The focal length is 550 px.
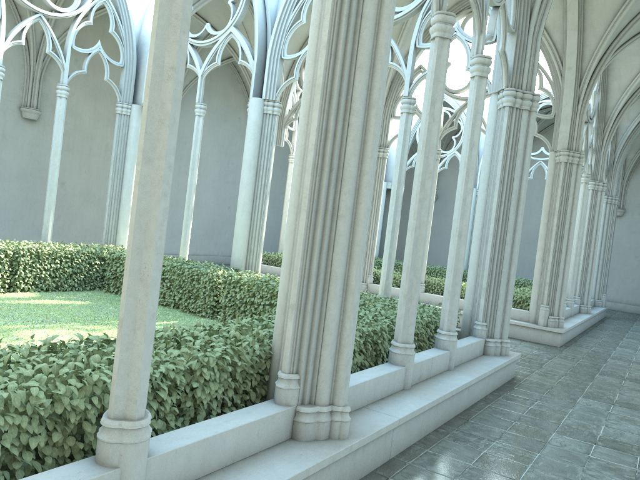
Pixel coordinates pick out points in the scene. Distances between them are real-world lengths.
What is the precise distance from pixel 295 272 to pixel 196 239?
1712 cm

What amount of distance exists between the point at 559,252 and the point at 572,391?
4.59 meters

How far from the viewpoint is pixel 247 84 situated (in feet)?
70.3

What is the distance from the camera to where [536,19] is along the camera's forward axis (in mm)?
7777

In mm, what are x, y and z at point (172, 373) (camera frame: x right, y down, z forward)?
(-904, 816, 3390)

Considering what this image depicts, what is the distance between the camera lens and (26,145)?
14.8 m

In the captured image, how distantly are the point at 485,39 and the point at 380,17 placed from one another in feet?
10.8

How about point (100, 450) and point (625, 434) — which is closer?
point (100, 450)

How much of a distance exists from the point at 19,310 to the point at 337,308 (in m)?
6.25

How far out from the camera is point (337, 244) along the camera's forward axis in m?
3.89

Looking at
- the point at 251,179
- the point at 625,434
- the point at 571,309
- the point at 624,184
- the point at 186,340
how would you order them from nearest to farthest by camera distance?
the point at 186,340, the point at 625,434, the point at 251,179, the point at 571,309, the point at 624,184

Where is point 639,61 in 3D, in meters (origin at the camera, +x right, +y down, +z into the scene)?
(8.20, -4.59, 14.24)

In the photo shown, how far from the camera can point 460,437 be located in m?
5.32

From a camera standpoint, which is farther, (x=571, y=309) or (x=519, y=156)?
(x=571, y=309)

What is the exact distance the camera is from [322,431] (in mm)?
3884

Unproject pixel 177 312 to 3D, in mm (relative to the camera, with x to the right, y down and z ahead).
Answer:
(-2495, 1261, 9683)

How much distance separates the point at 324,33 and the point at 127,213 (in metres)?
9.60

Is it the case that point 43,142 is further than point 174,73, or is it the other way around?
point 43,142

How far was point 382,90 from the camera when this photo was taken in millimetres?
3925

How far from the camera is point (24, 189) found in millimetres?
14871

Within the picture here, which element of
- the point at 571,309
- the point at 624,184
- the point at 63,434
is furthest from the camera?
the point at 624,184

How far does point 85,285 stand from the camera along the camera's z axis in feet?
36.0

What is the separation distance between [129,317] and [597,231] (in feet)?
51.1
